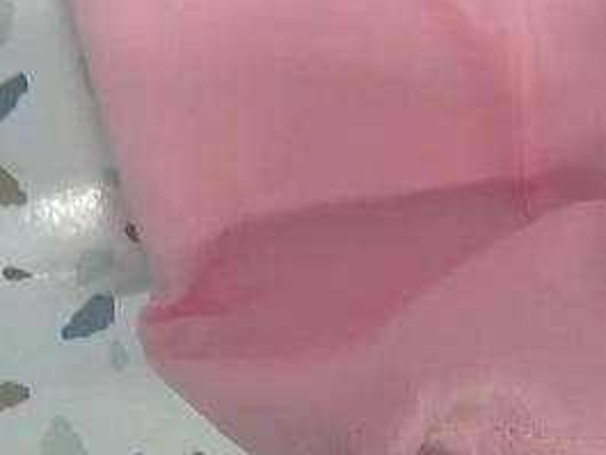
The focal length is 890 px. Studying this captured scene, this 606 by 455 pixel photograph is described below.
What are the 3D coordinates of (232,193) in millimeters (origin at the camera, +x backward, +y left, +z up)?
(-239, 18, 8)

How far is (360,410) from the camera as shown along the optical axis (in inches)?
5.51

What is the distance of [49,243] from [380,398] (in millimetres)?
119

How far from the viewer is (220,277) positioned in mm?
237

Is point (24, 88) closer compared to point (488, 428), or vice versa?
point (488, 428)

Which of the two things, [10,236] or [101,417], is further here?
[101,417]

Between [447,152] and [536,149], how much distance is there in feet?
0.094

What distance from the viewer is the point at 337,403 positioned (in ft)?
0.466

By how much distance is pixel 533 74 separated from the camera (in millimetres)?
257

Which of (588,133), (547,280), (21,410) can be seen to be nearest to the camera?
(547,280)

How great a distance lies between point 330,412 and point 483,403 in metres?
0.029

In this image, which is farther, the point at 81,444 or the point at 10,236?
the point at 81,444

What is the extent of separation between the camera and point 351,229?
249 millimetres

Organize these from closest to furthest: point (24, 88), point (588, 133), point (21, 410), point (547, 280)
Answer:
point (547, 280) < point (24, 88) < point (21, 410) < point (588, 133)

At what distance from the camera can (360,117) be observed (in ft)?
0.807

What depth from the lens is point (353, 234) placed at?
24.9 centimetres

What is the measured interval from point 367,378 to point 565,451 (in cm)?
4.0

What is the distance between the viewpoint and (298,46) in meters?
0.236

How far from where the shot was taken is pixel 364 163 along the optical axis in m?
0.249

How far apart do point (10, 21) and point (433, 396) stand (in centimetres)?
13.2

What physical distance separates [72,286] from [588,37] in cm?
16.1

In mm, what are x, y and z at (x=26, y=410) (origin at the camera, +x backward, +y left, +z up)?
(-244, 73, -49)

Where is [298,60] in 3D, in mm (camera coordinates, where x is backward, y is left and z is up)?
(-237, 0, 42)
